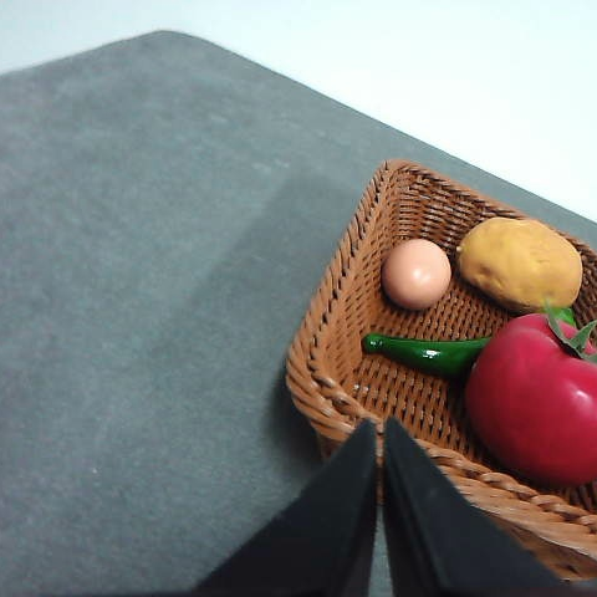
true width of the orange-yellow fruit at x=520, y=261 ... 8.8 centimeters.
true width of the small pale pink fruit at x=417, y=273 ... 4.1 centimeters.
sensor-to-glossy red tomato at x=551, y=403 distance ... 24.9 centimeters.
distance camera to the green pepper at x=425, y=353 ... 31.0 centimeters.
